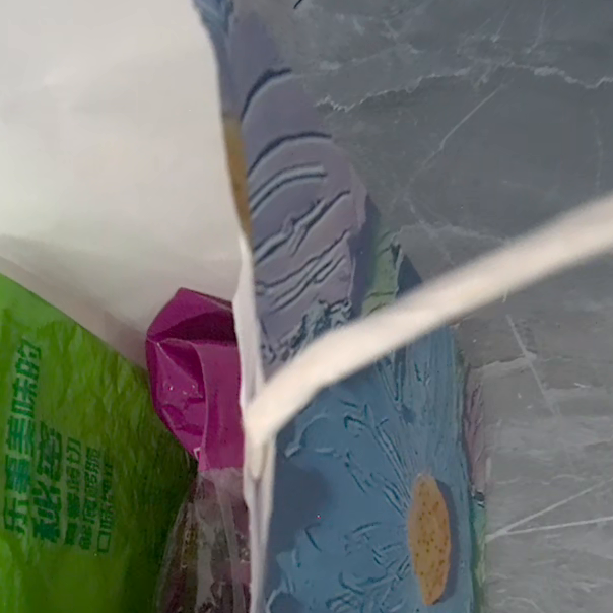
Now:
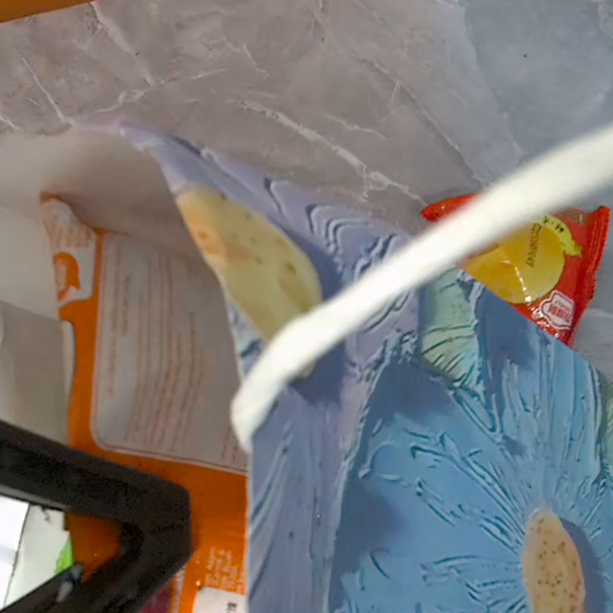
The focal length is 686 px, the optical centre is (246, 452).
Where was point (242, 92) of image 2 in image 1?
out of view
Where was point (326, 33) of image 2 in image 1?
out of view
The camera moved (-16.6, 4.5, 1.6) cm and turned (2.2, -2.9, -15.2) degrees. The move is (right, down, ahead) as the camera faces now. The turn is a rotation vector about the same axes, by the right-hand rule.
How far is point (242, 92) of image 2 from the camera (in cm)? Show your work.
Match in image 1: out of view, so can't triangulate
Depth by eye ≈ 49.3 cm
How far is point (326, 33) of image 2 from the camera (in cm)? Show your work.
Match in image 1: out of view, so can't triangulate
Depth by eye ≈ 48.3 cm
